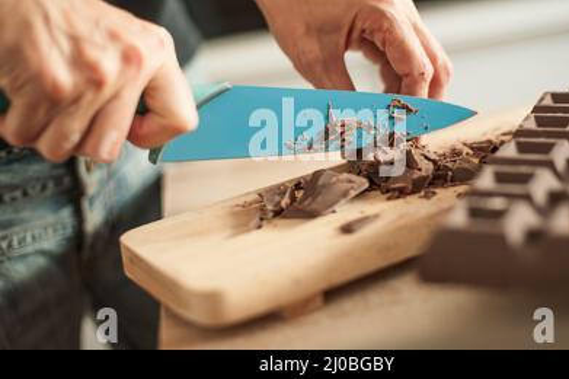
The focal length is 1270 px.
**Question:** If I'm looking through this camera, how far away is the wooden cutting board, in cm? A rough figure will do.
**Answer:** Approx. 61 centimetres

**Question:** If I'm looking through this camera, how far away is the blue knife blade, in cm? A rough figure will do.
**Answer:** Approx. 68 centimetres

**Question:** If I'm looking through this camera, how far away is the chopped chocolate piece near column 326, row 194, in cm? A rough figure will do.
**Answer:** Approx. 66 centimetres

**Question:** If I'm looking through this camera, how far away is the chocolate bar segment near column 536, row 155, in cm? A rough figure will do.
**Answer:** Approx. 63 centimetres

